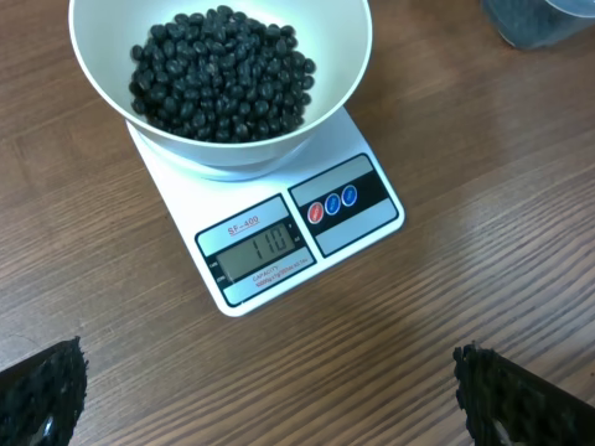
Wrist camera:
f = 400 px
Input: Is the bowl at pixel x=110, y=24 right of the gripper or left of it?
1. left 2. right
Output: 1
Input: Forward distance along the approach axis, fingertips to the bowl?
1. 41.8 centimeters 2. 9.8 centimeters 3. 86.2 centimeters 4. 20.2 centimeters
Output: 4
Input: How far forward, along the gripper's axis, is the scale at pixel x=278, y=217 from the tips of the jaws?
1. 53.0 centimeters 2. 31.2 centimeters 3. 10.8 centimeters 4. 18.3 centimeters
Output: 4
